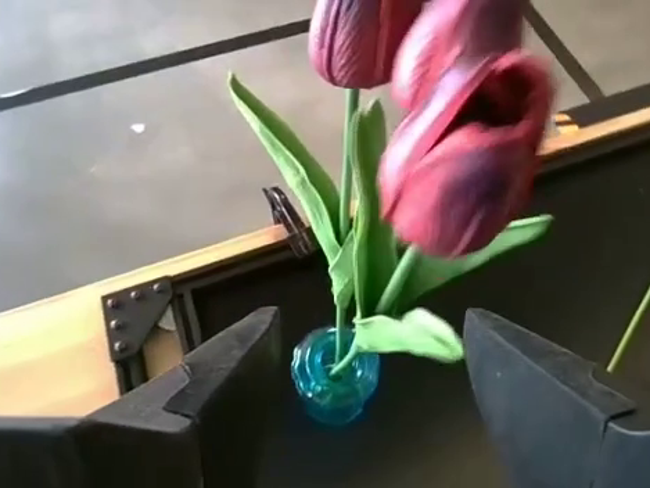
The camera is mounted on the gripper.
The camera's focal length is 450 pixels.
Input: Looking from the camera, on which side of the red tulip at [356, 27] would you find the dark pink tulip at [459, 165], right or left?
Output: Right
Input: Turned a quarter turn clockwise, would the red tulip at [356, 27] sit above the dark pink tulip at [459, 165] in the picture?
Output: Yes
